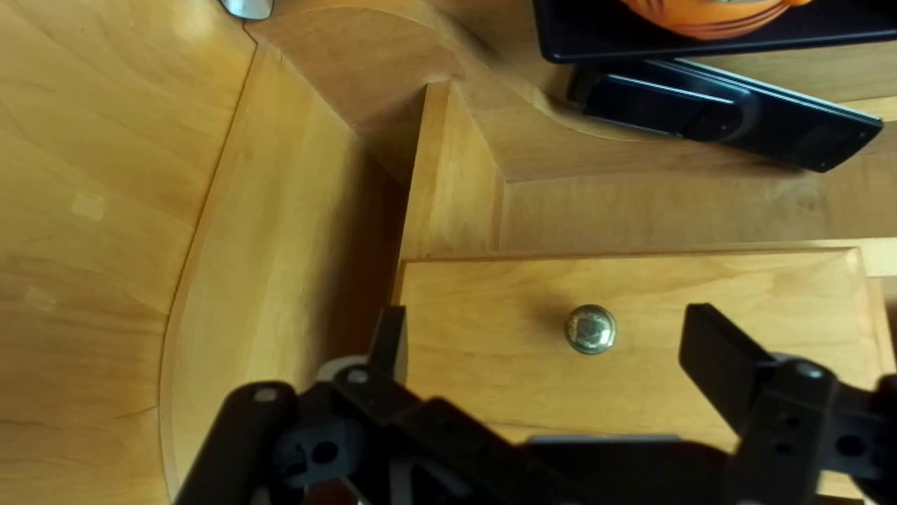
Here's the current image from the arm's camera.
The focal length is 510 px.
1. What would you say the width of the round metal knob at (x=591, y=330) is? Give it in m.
Around 0.021 metres across.
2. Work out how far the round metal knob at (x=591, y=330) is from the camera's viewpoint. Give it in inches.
That's 8.5 inches.
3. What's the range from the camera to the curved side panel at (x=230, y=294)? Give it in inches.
Depth: 11.7 inches.
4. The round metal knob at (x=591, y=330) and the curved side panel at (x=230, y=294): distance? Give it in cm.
The distance is about 20.3 centimetres.
